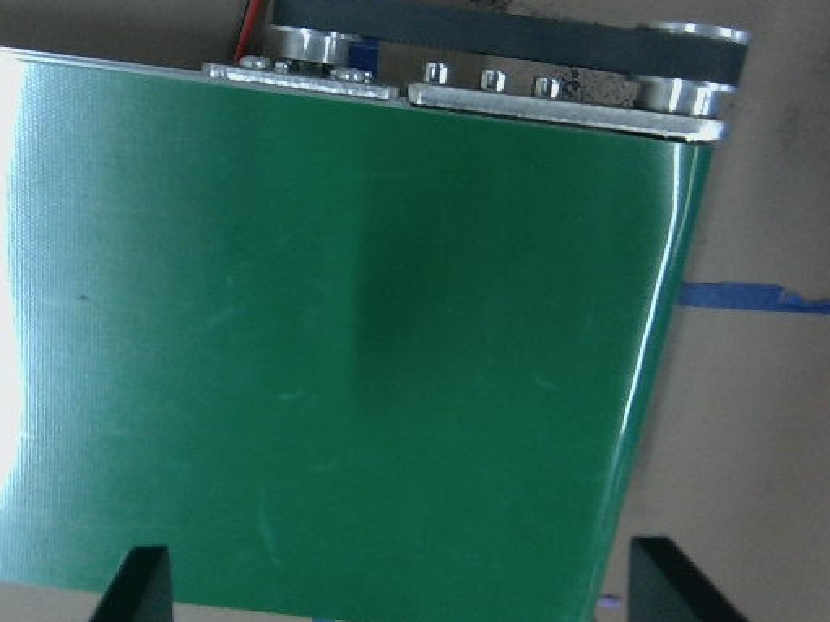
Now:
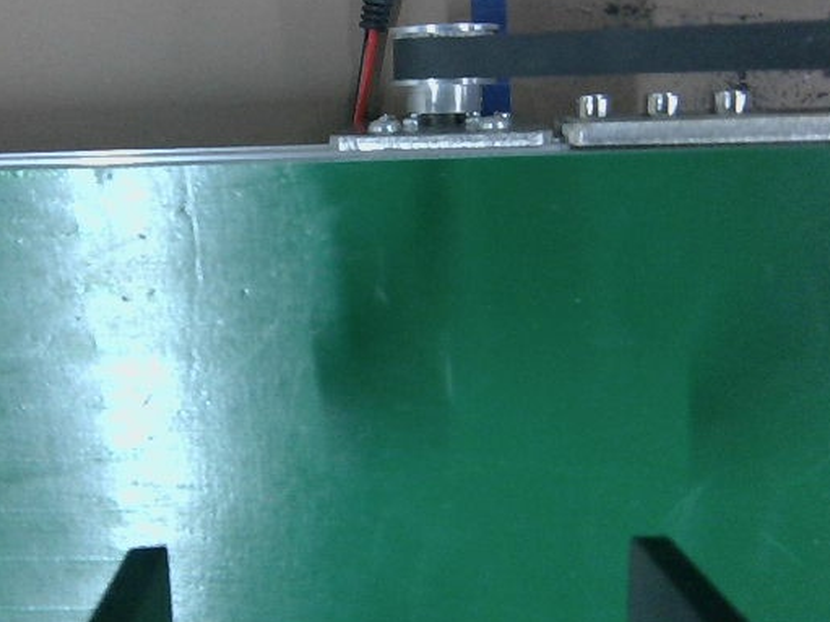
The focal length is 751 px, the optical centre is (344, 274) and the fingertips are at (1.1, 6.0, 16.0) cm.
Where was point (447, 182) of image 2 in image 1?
[303, 119]
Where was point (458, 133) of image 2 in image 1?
[319, 79]
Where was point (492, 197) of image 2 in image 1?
[340, 138]
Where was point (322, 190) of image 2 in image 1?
[191, 110]
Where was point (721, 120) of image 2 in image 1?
[534, 100]
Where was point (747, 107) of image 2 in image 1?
[561, 95]
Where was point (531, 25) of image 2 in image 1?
out of view
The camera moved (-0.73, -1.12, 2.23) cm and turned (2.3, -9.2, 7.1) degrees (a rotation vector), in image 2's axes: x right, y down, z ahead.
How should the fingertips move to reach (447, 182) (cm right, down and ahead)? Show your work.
Match in image 1: (303, 119)
Lens distortion: small
Corrected for the turn = (303, 119) rotated by (-2.3, 9.2, -7.1) degrees = (407, 149)
Shift in x = 407 − 447 = -40 px
Pixels from centre = 407 − 344 = 63 px
Depth = (focal length × move right − pixels from centre × move ahead) / shift = (751 × (-0.73) − 63 × 2.23) / (-40) = (-548.23 − 140.49) / (-40) = -688.72 / (-40) = 17.2 cm
Right of the camera = (x − centre x) × depth / focal length = (447 − 344) × 17.2 / 751 = 2.4 cm
Down from the camera = (y − centre y) × depth / focal length = (182 − 274) × 17.2 / 751 = -2.1 cm
From the fingertips = (right, down, depth) − fingertips = (2.4, -2.1, 17.2) − (1.1, 6.0, 16.0) = (1.3, -8.1, 1.2) cm
Between the fingers? no
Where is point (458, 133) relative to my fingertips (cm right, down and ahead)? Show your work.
Match in image 1: (319, 79)
Lens distortion: small
Corrected for the turn = (319, 79) rotated by (-2.3, 9.2, -7.1) degrees = (417, 107)
Shift in x = 417 − 458 = -41 px
Pixels from centre = 417 − 344 = 73 px
Depth = (focal length × move right − pixels from centre × move ahead) / shift = (751 × (-0.73) − 73 × 2.23) / (-41) = (-548.23 − 162.79) / (-41) = -711.02 / (-41) = 17.3 cm
Right of the camera = (x − centre x) × depth / focal length = (458 − 344) × 17.3 / 751 = 2.6 cm
Down from the camera = (y − centre y) × depth / focal length = (133 − 274) × 17.3 / 751 = -3.2 cm
From the fingertips = (right, down, depth) − fingertips = (2.6, -3.2, 17.3) − (1.1, 6.0, 16.0) = (1.5, -9.2, 1.3) cm
Between the fingers? no
